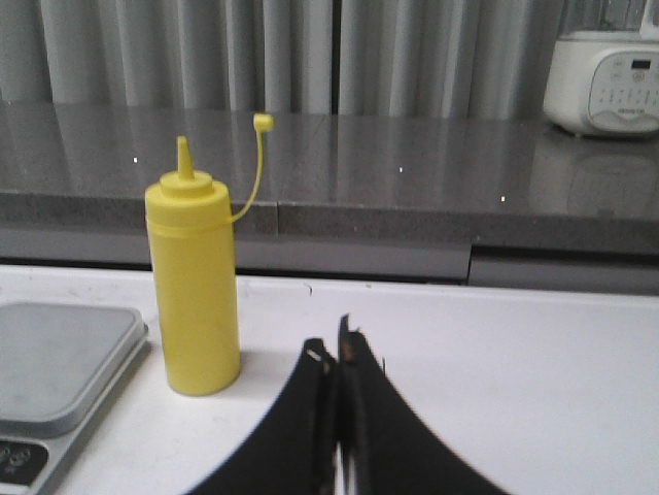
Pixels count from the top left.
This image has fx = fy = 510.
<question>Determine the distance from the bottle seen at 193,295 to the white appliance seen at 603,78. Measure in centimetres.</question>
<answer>About 79.3 cm.</answer>
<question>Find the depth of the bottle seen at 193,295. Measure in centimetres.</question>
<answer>About 38.5 cm.</answer>
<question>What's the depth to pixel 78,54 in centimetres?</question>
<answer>About 114.7 cm.</answer>
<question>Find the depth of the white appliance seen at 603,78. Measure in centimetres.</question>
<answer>About 85.2 cm.</answer>
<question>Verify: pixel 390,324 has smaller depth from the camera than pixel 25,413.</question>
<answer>No.</answer>
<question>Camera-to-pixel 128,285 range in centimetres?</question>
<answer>About 59.6 cm.</answer>
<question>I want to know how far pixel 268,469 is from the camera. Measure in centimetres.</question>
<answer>About 6.6 cm.</answer>
